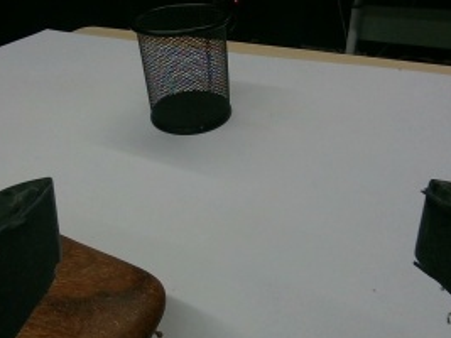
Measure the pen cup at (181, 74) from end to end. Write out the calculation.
Real span ~ 12.4 cm
Opposite edges: (180, 5), (182, 134)
Span in pixels = sqrt((182 - 180)**2 + (134 - 5)**2) = 129 px
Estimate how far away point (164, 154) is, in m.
0.324
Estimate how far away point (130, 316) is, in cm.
14.8
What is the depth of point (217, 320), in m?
0.196
